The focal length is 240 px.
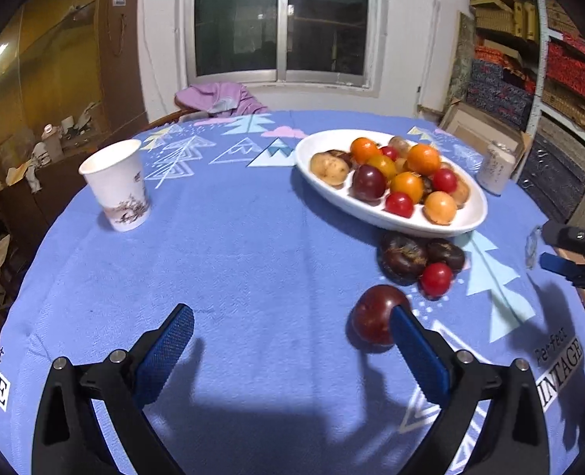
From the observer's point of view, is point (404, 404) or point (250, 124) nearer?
point (404, 404)

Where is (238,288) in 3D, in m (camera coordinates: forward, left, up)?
(0.174, 0.040, -0.038)

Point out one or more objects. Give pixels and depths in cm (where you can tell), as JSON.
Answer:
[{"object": "dark red plum", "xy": [373, 314], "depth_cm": 12.7}, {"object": "white oval plate", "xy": [464, 225]}, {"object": "small red tomato", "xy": [435, 279], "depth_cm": 16.0}, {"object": "drink can", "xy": [495, 170]}, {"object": "paper cup", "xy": [117, 184], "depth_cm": 18.1}]

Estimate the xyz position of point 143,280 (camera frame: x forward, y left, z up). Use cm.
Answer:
(17.1, 12.6, -3.6)

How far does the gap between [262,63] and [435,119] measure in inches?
46.57

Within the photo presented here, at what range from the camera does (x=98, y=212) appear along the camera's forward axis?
9.26 inches

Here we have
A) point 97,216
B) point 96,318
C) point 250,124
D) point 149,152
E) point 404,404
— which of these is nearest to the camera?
point 404,404

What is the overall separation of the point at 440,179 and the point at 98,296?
0.36 m

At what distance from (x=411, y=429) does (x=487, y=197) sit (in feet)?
1.26

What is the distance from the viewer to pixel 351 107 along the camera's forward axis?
1255 millimetres

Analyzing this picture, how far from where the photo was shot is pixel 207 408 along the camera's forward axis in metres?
0.11

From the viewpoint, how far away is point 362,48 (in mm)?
1083

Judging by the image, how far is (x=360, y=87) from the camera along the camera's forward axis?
1242 millimetres

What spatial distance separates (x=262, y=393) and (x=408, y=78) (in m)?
1.65

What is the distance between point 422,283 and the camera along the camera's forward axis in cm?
17.1

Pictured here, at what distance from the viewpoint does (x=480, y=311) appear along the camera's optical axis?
157 millimetres

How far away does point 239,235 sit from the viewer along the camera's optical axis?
0.22m

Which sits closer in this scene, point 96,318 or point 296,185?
point 96,318
